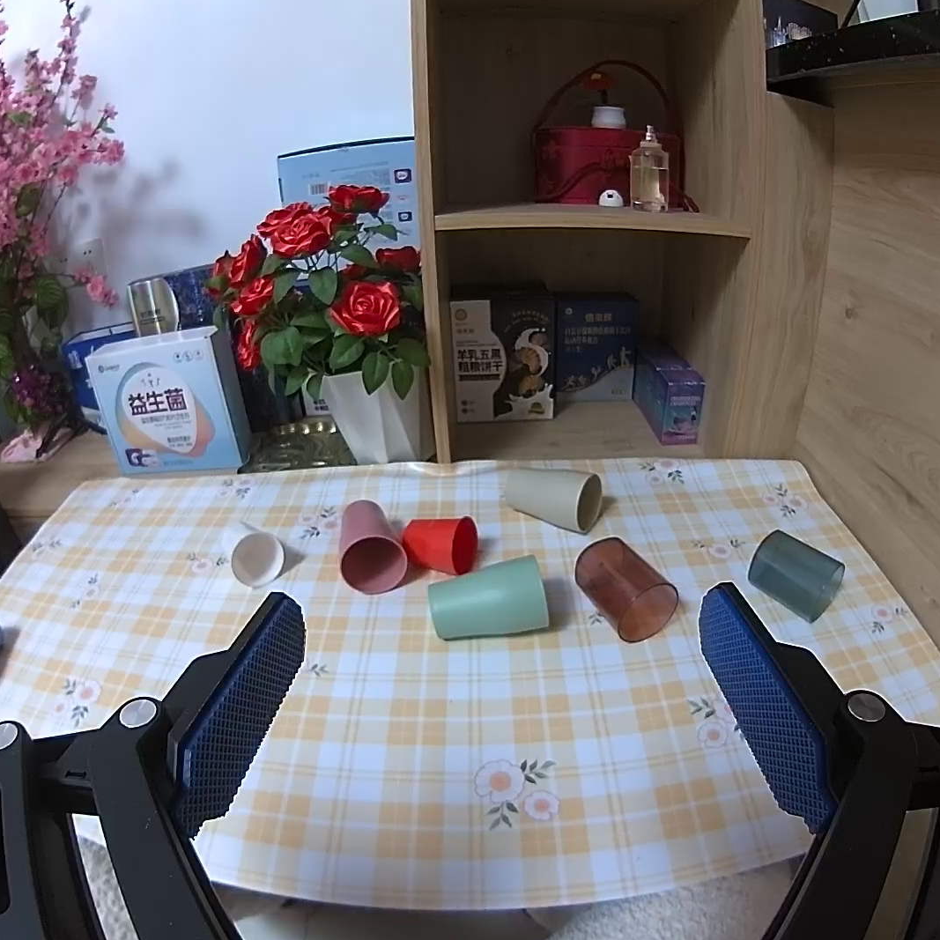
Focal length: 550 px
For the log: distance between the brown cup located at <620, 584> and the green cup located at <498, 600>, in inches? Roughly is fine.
4 in
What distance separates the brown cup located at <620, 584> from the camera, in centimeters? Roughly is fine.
48 cm
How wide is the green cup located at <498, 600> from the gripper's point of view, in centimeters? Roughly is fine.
6 cm
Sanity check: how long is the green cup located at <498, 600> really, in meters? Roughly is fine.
0.10 m
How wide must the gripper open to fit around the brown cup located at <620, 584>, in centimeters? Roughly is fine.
6 cm
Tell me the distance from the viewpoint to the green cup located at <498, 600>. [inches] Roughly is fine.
19 in
